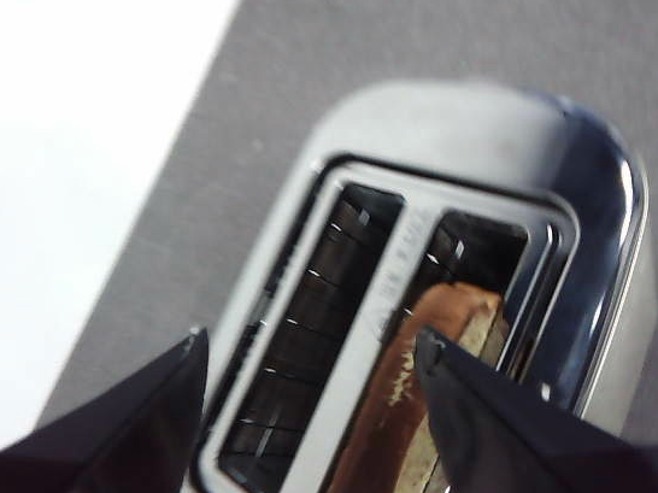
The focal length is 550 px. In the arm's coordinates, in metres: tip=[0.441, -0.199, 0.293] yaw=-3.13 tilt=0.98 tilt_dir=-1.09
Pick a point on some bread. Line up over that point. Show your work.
Bread: pixel (403, 427)
Going straight down, the gripper lands at: (406, 398)
Error right in the image ~ -0.003 m
Error up in the image ~ -0.008 m
Image right, in the arm's axes = (cos(yaw), sin(yaw)) = (cos(-3.13), sin(-3.13)) = (-1.000, -0.012)
Image up, in the arm's axes = (-sin(yaw), cos(yaw)) = (0.012, -1.000)
Move = error right * image right + error up * image up = -0.003 * (-1.000, -0.012) + (-0.008) * (0.012, -1.000) = (0.003, 0.008) m
New position = tip + move = (0.441, -0.199) + (0.003, 0.008) = (0.444, -0.191) m
Distance to move = sqrt(0.003**2 + 0.008**2) = 0.009 m
Lined up to begin with (within 0.02 m)? 0.009 < 0.02, so yes
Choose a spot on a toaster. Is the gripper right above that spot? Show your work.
Toaster: pixel (593, 200)
Going straight down, the gripper lands at: (406, 398)
Error right in the image ~ 0.056 m
Error up in the image ~ 0.071 m
Image right, in the arm's axes = (cos(yaw), sin(yaw)) = (cos(-3.13), sin(-3.13)) = (-1.000, -0.012)
Image up, in the arm's axes = (-sin(yaw), cos(yaw)) = (0.012, -1.000)
Move = error right * image right + error up * image up = 0.056 * (-1.000, -0.012) + 0.071 * (0.012, -1.000) = (-0.055, -0.072) m
New position = tip + move = (0.441, -0.199) + (-0.055, -0.072) = (0.386, -0.271) m
Distance to move = sqrt((-0.055)**2 + (-0.072)**2) = 0.091 m
Lined up (within 0.02 m)? 0.091 >= 0.02, so no
